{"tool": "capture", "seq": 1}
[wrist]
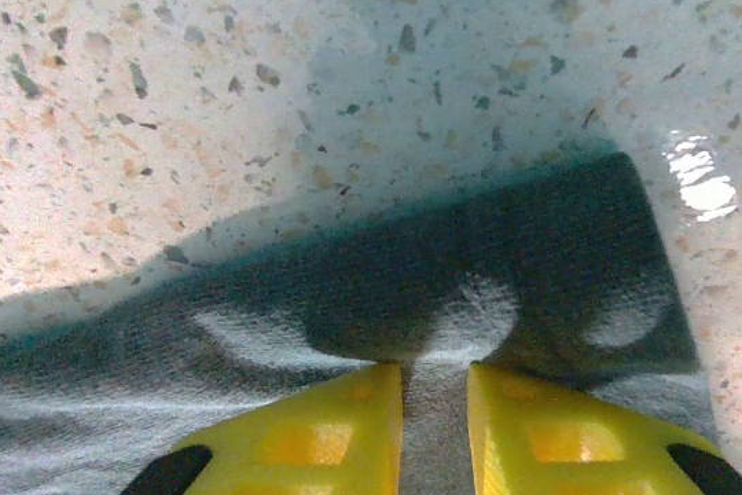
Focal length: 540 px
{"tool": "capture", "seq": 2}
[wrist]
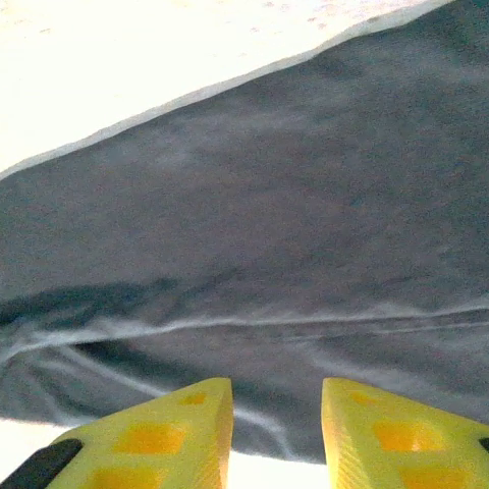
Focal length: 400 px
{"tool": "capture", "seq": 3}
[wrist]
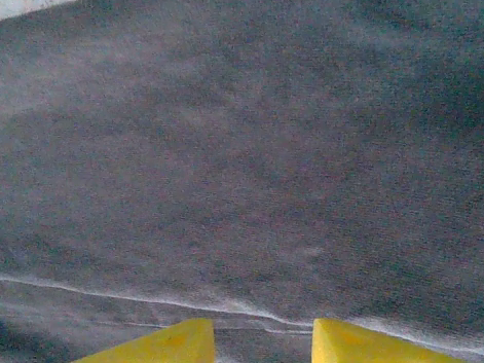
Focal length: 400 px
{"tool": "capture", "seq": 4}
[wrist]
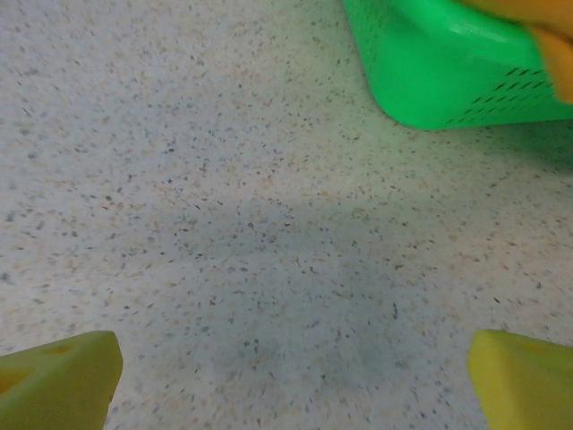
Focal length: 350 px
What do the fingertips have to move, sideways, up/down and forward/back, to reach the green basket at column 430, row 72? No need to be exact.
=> right by 7 cm, up by 6 cm, forward by 12 cm
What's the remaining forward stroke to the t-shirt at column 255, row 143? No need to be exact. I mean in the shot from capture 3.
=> 7 cm
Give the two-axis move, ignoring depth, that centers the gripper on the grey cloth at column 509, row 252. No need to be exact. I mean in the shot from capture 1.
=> right by 1 cm, up by 3 cm
